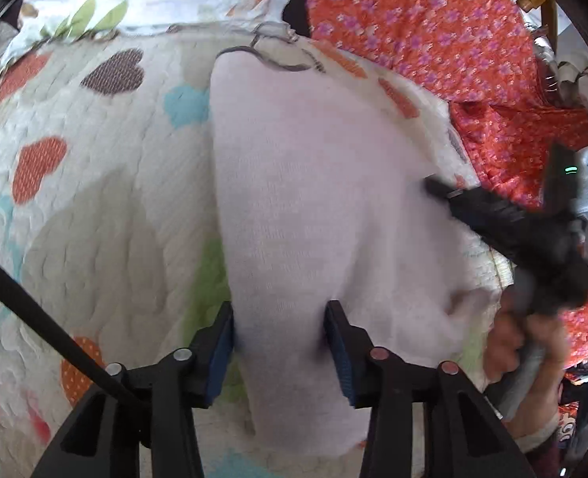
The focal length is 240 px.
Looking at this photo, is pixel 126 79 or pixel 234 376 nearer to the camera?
pixel 234 376

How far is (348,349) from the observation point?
0.268ft

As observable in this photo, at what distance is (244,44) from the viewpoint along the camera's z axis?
21.8 centimetres

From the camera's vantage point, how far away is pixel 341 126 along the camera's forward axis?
19.1 centimetres

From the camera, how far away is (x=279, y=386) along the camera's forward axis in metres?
0.099

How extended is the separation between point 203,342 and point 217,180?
0.287ft

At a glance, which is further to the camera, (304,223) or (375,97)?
(375,97)

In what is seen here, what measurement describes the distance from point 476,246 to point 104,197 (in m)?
0.457

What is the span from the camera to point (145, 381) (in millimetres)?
58

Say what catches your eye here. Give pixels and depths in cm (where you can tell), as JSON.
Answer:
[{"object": "black cable", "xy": [44, 318]}, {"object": "white quilt", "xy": [88, 177], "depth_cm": 11.9}, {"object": "pale pink knit garment", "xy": [305, 216], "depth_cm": 13.3}]

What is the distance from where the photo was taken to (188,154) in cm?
15.3

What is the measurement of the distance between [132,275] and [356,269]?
0.438 feet

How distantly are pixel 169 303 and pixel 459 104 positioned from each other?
2.363 ft

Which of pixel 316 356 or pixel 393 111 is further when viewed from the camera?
pixel 393 111

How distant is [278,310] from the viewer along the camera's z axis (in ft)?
0.357

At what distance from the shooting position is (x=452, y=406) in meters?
0.046

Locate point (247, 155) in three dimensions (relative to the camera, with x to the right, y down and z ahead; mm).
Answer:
(-26, -48, 132)

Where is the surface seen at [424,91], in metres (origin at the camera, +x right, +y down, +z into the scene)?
(0.302, -0.337, 0.421)
